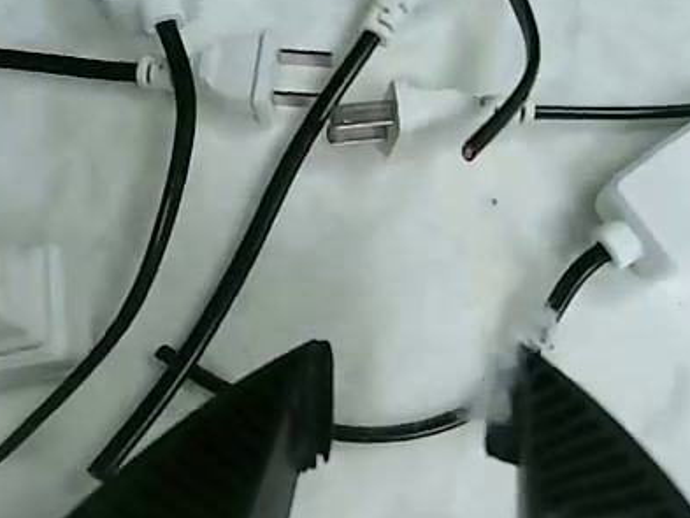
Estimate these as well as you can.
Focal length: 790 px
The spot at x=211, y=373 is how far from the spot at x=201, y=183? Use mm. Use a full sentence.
The distance separating the spot at x=201, y=183 and the spot at x=211, y=373 is roughly 52 mm.
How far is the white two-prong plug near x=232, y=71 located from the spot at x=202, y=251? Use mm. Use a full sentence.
The distance of the white two-prong plug near x=232, y=71 from the spot at x=202, y=251 is about 48 mm.
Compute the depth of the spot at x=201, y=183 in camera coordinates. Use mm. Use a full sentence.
The distance from the camera to the spot at x=201, y=183 is 212 mm.
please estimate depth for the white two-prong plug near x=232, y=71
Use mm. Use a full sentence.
The range from the camera to the white two-prong plug near x=232, y=71 is 209 mm.
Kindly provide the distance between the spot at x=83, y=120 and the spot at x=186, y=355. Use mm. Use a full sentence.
The straight-line distance between the spot at x=83, y=120 and the spot at x=186, y=355 is 76 mm.
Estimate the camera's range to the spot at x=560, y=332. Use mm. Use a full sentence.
From the lens, the spot at x=560, y=332 is about 194 mm away.
